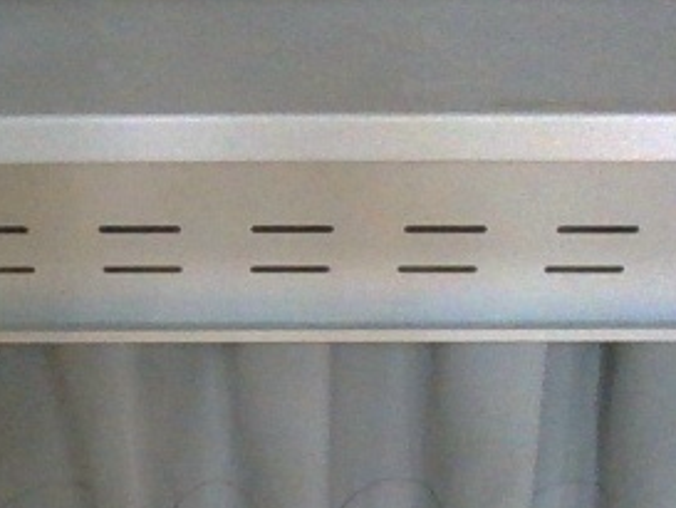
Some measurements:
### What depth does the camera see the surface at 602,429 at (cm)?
76.4 cm.

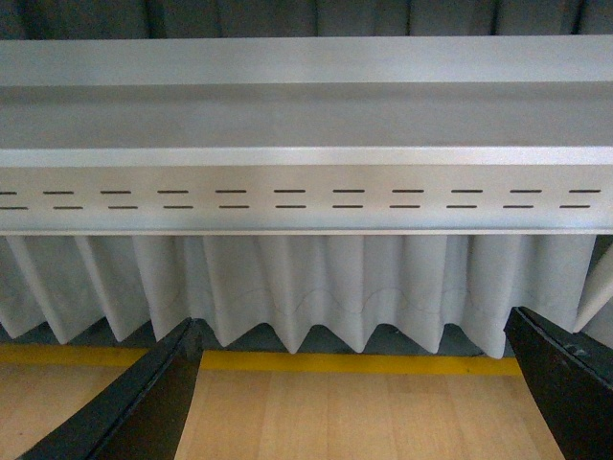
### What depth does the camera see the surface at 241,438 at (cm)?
68.8 cm.

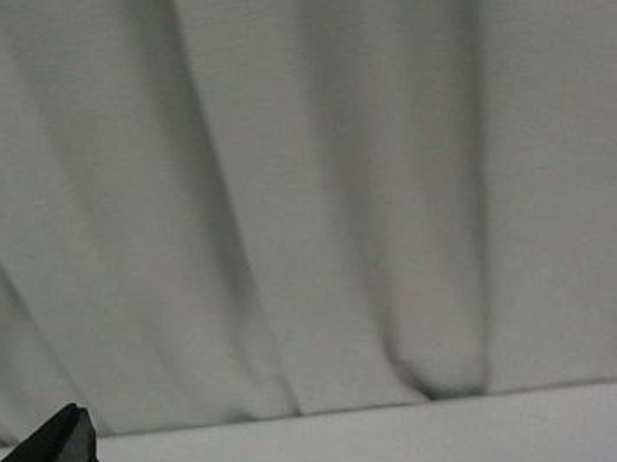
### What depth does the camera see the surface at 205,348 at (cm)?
42.0 cm.

